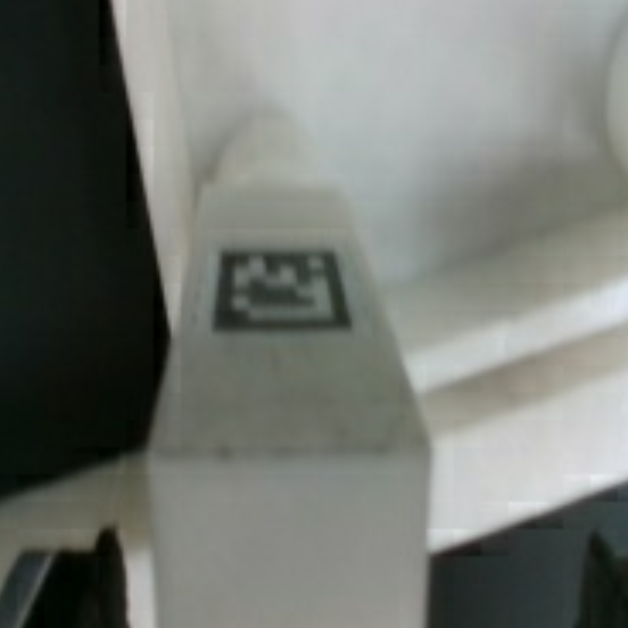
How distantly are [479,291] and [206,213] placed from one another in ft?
0.28

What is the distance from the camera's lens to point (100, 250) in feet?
0.51

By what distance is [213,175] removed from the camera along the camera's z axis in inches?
5.99

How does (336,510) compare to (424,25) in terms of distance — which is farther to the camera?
(424,25)

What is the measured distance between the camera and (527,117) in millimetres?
158

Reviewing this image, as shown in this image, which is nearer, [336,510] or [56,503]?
[336,510]

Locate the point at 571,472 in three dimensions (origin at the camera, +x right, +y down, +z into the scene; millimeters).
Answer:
(75, 26, 157)

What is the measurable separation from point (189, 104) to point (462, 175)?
3.15 inches

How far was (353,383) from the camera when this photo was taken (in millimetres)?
70

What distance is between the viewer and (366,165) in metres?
0.16

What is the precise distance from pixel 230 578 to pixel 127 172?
10.5 centimetres

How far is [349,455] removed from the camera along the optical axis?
0.06 meters

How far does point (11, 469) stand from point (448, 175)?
0.466 ft

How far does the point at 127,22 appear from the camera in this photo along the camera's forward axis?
0.381ft

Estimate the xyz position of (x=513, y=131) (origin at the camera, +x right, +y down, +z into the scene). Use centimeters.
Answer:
(5.9, -3.0, 15.9)

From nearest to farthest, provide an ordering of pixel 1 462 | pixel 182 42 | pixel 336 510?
pixel 336 510 → pixel 182 42 → pixel 1 462

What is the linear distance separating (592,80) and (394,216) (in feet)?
0.20

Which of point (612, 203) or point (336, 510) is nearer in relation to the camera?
point (336, 510)

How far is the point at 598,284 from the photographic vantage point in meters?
0.15

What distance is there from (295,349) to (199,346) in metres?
0.01

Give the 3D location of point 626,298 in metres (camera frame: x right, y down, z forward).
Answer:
(0.085, -0.002, 0.146)

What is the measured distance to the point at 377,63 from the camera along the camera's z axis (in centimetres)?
15.0

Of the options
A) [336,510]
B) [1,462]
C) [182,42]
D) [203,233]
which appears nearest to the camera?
[336,510]
